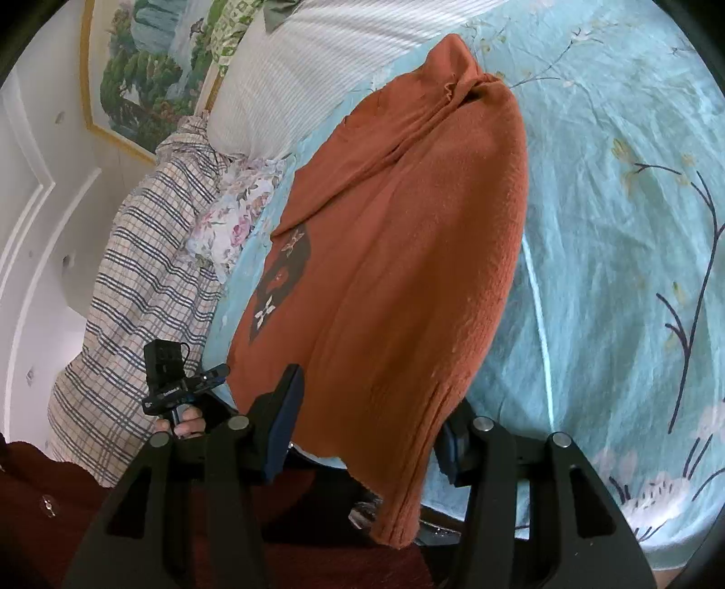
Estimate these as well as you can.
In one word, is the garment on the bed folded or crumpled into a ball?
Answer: Folded
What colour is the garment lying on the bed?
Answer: Rusty orange
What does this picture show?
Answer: A fisheye view of a bed where black grippers are handling a piece of clothing, with pillows and a framed landscape picture beyond.
Compute the depth of the checked cloth located at column 136, row 272 in camera coordinates. Answer in a sentence.
Answer: The depth at the checked cloth located at column 136, row 272 is 61.6 cm.
